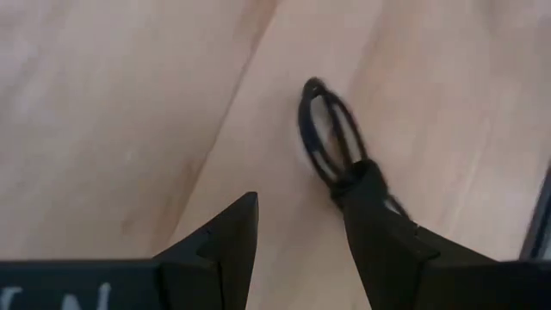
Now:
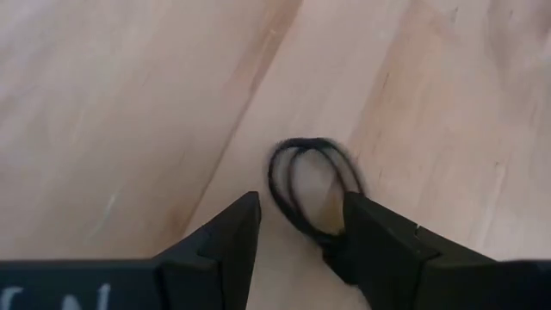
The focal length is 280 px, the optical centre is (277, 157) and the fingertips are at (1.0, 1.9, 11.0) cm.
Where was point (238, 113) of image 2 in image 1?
[239, 73]
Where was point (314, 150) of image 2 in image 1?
[320, 97]
